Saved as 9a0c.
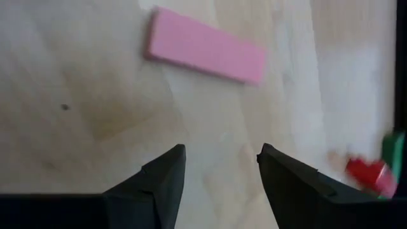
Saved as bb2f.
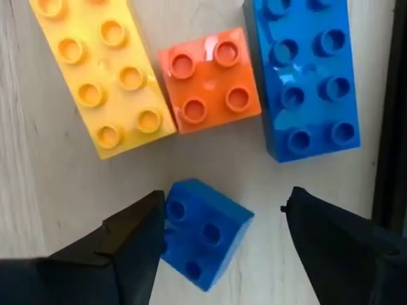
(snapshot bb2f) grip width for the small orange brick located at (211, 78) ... 1.2 inches
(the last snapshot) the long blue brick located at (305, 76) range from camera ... 3.7 inches
